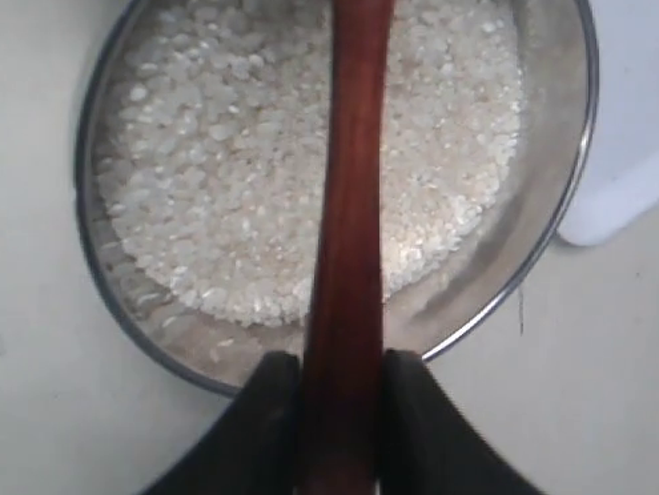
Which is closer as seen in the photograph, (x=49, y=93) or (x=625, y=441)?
(x=49, y=93)

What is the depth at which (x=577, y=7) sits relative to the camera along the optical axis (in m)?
0.163

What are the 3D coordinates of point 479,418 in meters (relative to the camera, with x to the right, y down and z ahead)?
(0.076, 0.087, 0.335)

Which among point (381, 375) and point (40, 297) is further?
point (40, 297)

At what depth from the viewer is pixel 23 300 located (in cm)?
20.7

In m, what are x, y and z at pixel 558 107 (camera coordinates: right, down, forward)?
(0.066, -0.041, 0.188)

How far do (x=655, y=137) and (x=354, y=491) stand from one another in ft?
0.817

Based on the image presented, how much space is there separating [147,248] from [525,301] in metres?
0.198

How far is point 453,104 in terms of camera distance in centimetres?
19.2

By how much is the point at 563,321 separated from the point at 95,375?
0.220m

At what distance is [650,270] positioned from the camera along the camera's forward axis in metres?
0.338

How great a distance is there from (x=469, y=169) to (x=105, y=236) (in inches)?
4.28

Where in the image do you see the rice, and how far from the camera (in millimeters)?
(240, 159), 176 millimeters

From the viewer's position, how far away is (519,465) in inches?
14.55

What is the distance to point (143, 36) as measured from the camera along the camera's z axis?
0.136 meters

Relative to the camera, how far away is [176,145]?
0.516 ft

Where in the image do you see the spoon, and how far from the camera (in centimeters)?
(352, 200), 10.2 centimeters

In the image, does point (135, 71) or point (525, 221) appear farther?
point (525, 221)

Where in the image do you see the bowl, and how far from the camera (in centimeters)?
[482, 292], 20.6 centimeters

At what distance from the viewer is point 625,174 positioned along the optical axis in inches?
11.58
